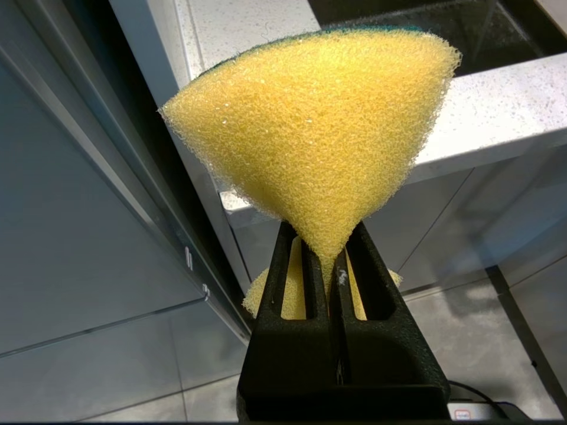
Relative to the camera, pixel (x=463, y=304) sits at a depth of 1167 millimetres.
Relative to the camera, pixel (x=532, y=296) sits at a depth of 983 millimetres.
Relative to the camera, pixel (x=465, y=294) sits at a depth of 1183 millimetres.
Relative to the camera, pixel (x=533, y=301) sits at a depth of 989 millimetres.
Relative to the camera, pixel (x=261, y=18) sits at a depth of 447 millimetres.
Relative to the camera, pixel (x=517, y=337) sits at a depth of 1108 millimetres.
